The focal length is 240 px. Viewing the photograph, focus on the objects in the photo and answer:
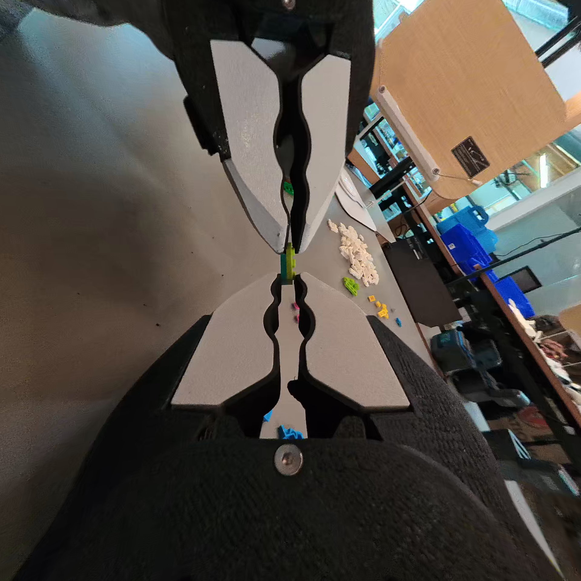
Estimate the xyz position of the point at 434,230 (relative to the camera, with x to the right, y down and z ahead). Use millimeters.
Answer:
(1016, -421, 1718)

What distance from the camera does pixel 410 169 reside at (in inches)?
31.82

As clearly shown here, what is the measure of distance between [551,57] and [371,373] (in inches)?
61.44

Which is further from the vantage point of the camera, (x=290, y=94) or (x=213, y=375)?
(x=290, y=94)

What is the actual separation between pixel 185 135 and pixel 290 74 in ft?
0.535

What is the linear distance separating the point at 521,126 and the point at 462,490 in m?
0.661

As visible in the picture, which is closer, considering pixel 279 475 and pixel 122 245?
pixel 279 475

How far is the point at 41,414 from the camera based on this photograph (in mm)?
93

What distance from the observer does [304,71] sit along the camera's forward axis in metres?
0.108

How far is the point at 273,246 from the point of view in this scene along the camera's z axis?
0.449 feet

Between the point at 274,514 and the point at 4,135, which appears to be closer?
the point at 274,514

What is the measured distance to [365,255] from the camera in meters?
0.452

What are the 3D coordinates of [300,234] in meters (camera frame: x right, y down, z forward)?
(0.005, -0.031, 0.135)

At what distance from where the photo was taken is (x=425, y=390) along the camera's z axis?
0.221 ft

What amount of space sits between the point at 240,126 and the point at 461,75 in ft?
1.919

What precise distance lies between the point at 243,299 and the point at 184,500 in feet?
0.226

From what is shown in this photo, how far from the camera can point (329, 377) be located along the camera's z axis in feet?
0.234

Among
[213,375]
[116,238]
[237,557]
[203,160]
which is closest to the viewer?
[237,557]

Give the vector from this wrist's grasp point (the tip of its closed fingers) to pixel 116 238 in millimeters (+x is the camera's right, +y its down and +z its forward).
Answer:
(-102, -23, 0)

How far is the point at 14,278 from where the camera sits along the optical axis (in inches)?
4.13

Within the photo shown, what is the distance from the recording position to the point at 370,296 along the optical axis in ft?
1.235

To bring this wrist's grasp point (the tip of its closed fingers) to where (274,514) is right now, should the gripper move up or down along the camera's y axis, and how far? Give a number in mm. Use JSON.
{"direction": "down", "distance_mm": 47}

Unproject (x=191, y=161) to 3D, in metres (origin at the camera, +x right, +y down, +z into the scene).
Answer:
(-0.093, -0.121, 0.228)

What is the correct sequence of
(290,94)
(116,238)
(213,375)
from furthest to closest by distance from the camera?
1. (116,238)
2. (290,94)
3. (213,375)

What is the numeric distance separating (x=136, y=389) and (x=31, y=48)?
0.250 m

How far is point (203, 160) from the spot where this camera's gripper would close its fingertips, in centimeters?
17.9

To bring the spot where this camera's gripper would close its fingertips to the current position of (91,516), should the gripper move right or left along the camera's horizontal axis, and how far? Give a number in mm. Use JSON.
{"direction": "left", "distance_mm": 36}
